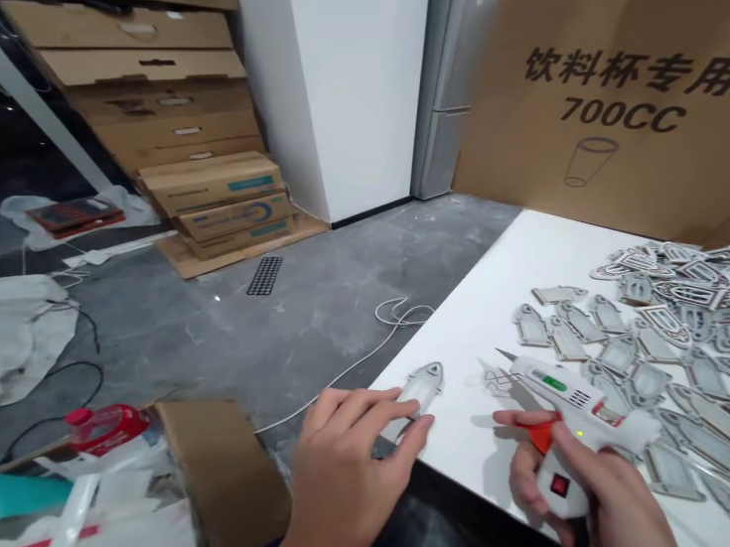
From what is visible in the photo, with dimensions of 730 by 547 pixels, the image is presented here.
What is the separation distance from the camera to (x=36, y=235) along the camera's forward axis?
4.615 ft

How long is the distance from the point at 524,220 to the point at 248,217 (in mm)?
1242

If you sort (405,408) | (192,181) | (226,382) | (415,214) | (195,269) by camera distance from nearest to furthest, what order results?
(405,408) < (226,382) < (192,181) < (195,269) < (415,214)

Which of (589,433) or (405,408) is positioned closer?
(589,433)

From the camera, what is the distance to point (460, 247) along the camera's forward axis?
153.7 centimetres

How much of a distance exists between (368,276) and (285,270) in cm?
38.7

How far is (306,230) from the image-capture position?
5.554 feet

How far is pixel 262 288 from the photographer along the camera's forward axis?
4.703ft

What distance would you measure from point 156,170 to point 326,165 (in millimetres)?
656

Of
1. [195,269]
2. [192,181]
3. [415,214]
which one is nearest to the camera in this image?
[192,181]

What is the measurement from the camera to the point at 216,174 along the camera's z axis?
1292 millimetres

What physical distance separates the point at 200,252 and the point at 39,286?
520 millimetres

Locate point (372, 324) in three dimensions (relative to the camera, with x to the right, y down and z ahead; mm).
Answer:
(32, 260, 1241)

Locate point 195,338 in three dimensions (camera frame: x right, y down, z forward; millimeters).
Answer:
(-631, 321, 1269)

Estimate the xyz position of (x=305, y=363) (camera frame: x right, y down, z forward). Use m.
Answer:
(-0.202, 0.410, 1.141)

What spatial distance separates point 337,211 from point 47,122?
116.0 centimetres

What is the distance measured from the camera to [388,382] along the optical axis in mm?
335

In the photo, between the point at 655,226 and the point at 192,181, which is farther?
the point at 192,181

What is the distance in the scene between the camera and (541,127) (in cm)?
51.2

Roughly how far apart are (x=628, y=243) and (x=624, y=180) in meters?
0.143

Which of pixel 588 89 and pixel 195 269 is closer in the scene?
pixel 588 89

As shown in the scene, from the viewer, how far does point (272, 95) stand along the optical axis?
4.615ft

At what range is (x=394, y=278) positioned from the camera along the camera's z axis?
4.684 ft
